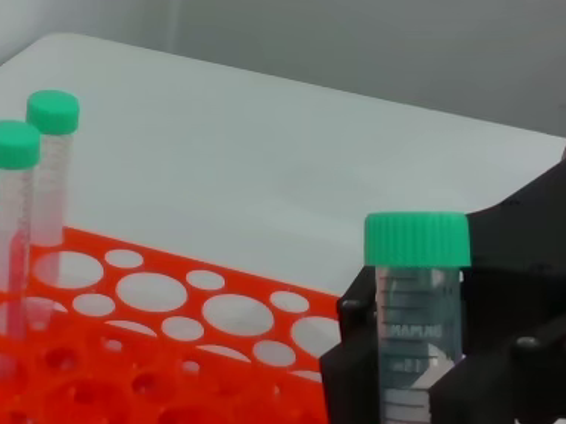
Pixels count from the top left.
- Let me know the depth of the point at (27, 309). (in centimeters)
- Estimated at 37.1 centimeters.
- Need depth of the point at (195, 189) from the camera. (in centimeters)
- Roughly 57.6 centimeters from the viewpoint.
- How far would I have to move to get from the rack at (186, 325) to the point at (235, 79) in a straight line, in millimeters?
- Roughly 392 millimeters in a straight line.
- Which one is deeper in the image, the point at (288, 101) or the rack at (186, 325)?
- The point at (288, 101).
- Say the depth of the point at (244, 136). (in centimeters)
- The depth is 65.8 centimeters.
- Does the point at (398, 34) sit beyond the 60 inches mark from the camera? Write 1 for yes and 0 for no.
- 0
